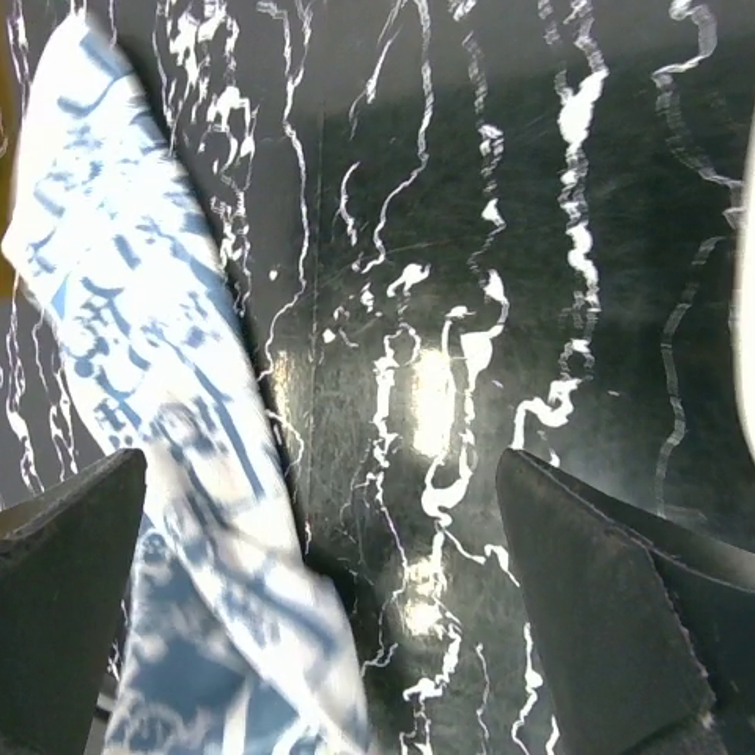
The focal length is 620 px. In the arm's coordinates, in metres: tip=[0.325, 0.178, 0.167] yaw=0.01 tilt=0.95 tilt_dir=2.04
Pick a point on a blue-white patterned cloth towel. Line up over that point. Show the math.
Blue-white patterned cloth towel: pixel (243, 664)
Going straight down, the gripper lands at: (504, 410)
Gap right in the picture ≈ -0.127 m
Gap up in the picture ≈ -0.138 m
Picture right, in the arm's axes = (cos(yaw), sin(yaw)) = (cos(0.01), sin(0.01)) = (1.000, 0.010)
Picture up, in the arm's axes = (-sin(yaw), cos(yaw)) = (-0.010, 1.000)
Move = gap right * picture right + gap up * picture up = -0.127 * (1.000, 0.010) + (-0.138) * (-0.010, 1.000) = (-0.126, -0.139) m
Goal = tip + move = (0.325, 0.178) + (-0.126, -0.139) = (0.199, 0.039) m
Length of the move = sqrt((-0.126)^2 + (-0.139)^2) = 0.188 m
Lined up before the move (within 0.02 m)? 0.188 >= 0.02, so no
